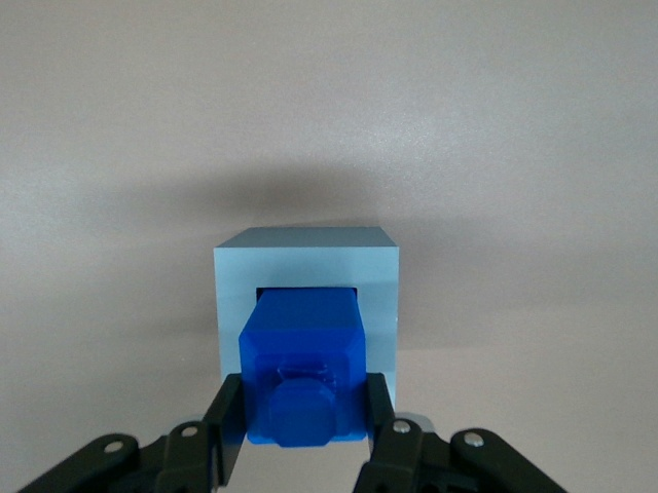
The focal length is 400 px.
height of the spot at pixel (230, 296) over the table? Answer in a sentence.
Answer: It's 7.6 cm up.
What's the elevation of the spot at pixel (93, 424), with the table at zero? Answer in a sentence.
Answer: Its height is 0.0 cm.
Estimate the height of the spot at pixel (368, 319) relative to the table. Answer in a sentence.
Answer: It's 7.8 cm up.
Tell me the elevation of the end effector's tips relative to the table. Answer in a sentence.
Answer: The drop is 12.6 cm.
